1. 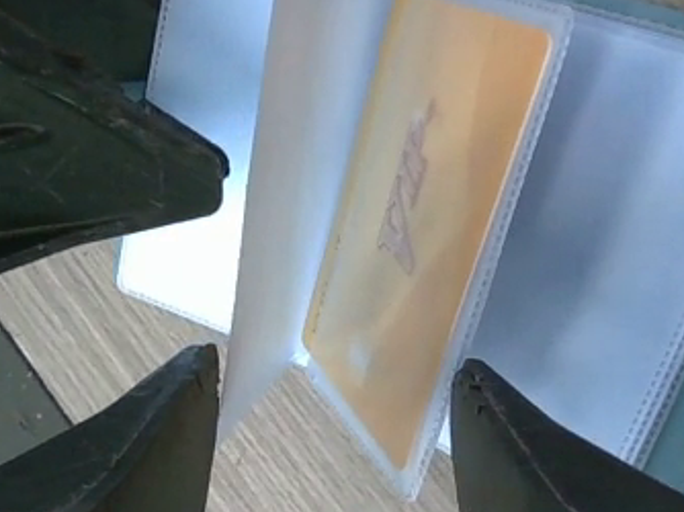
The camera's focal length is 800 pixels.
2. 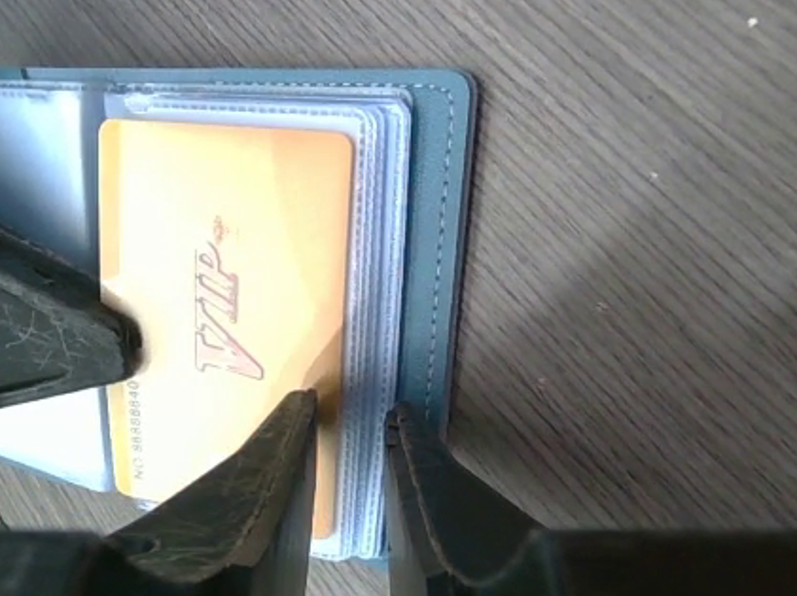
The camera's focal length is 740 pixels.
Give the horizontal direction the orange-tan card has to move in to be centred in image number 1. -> left
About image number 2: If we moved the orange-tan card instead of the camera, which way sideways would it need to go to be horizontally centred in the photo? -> right
